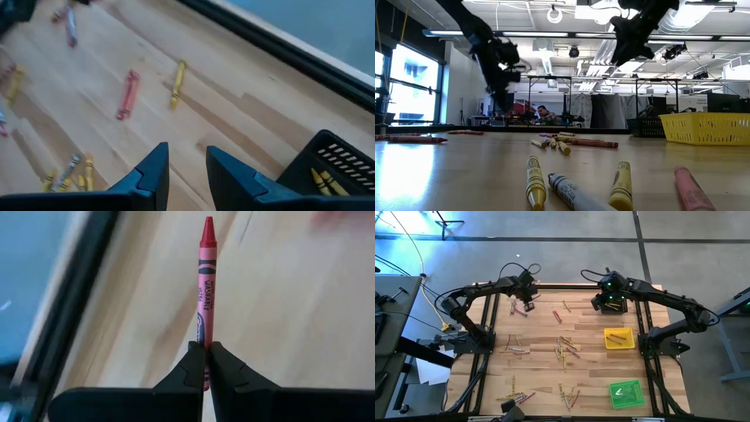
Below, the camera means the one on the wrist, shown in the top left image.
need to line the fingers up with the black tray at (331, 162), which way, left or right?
Right.
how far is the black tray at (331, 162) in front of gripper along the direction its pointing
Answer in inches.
5.0in.
